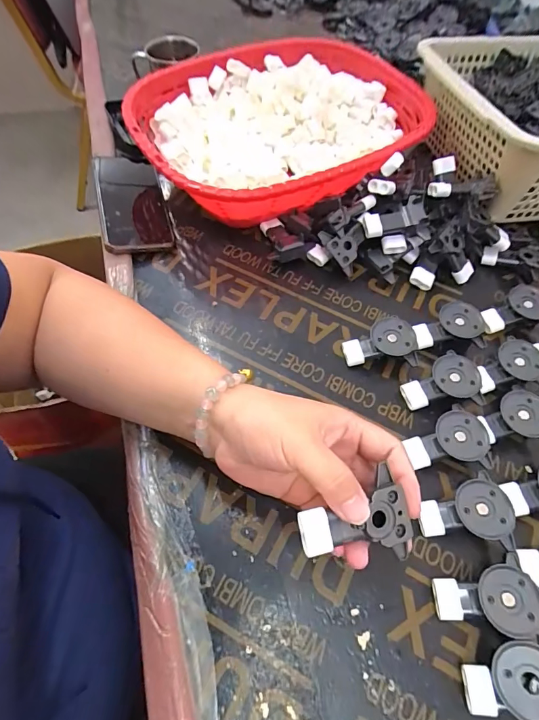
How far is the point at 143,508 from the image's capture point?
0.314 m

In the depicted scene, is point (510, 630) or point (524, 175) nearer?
point (510, 630)

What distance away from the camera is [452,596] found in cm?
28.8

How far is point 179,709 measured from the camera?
25.2cm

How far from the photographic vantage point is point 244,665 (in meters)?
0.272

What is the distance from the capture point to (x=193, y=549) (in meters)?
0.305

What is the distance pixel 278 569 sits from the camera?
0.302 m

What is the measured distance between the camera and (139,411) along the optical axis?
1.026 feet

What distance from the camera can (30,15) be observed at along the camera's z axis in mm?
1085

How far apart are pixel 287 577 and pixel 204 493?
3.58 inches

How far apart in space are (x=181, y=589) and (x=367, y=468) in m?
0.163

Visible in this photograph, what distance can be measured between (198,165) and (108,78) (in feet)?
1.261

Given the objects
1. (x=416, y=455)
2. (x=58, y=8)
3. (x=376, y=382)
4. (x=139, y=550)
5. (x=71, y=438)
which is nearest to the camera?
(x=139, y=550)

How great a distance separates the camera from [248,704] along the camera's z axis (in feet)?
0.857

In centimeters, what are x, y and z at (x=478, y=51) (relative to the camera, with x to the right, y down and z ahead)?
(28.1, -41.5, 53.1)

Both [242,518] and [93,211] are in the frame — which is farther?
[93,211]

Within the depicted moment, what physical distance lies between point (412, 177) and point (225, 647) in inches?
19.25

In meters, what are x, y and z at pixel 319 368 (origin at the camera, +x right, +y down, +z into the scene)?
(0.049, 0.008, 0.388)

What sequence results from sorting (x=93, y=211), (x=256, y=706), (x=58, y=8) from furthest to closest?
(x=93, y=211) > (x=58, y=8) > (x=256, y=706)

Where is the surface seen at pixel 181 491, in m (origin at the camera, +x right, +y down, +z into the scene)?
(-0.073, 0.109, 0.327)

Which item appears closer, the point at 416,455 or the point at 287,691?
the point at 287,691

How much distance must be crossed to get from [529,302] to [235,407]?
1.117 ft

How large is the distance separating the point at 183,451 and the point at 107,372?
9.4cm
